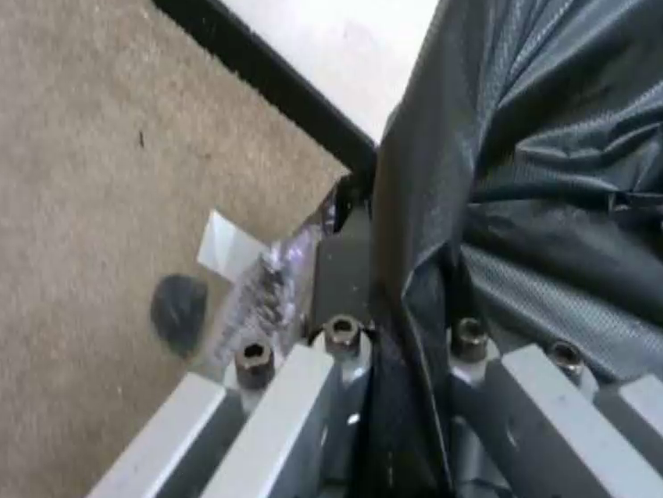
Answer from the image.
Measured from the camera, the spot at pixel (161, 284) is 0.43 metres away.
The depth of the spot at pixel (192, 261) is 0.45 metres.
Along the camera's viewing axis, the spot at pixel (424, 13) is 0.49 metres out.
The distance from the camera to the spot at pixel (532, 249) is 0.15 metres.
In terms of distance to the camera, between the spot at pixel (250, 144) and the spot at pixel (349, 270) the larger belongs to the spot at pixel (250, 144).
The distance between the lens and the spot at pixel (578, 268) is 0.15 metres.
Measured point to point, the spot at pixel (424, 13) and the spot at pixel (161, 284) are 0.36 metres apart.
